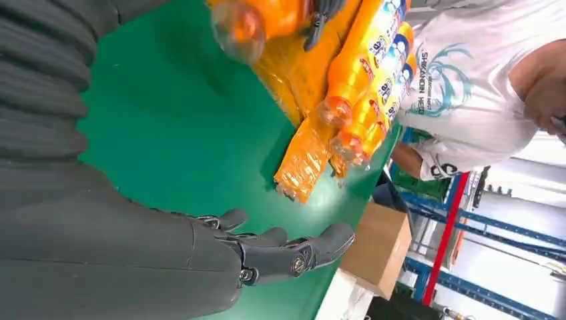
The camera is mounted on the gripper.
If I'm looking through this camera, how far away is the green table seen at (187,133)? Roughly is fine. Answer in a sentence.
That's 33 centimeters.

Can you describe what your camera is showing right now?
I see a dark robotic hand over a green surface with orange bottles and crinkled orange packaging, while a person in a white T-shirt stands nearby with shelving behind them.

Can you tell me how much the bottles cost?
I can't tell what the bottles cost just from looking at them.

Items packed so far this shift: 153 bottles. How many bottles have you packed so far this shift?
I have packed 153 bottles so far this shift.

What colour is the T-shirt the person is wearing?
The T-shirt is white.

